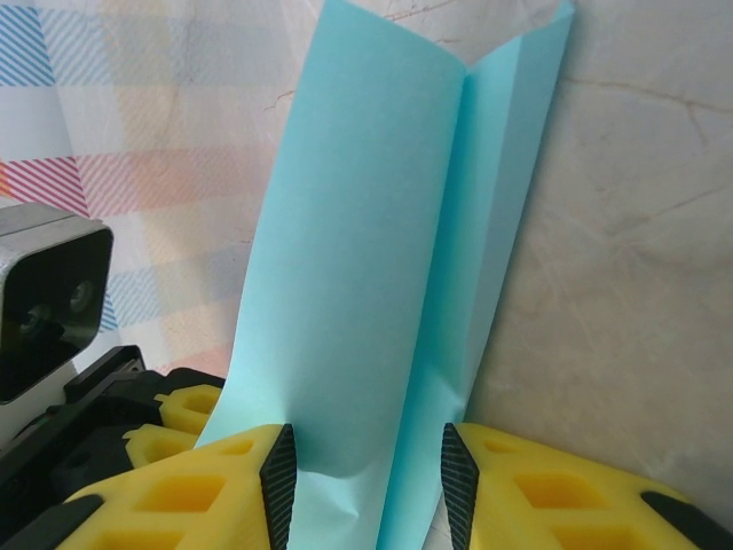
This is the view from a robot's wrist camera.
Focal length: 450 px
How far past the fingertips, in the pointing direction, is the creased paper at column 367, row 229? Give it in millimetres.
8 millimetres.
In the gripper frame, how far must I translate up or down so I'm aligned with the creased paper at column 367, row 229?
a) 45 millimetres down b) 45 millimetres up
b)
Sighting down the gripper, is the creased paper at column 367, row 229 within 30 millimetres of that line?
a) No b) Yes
a)
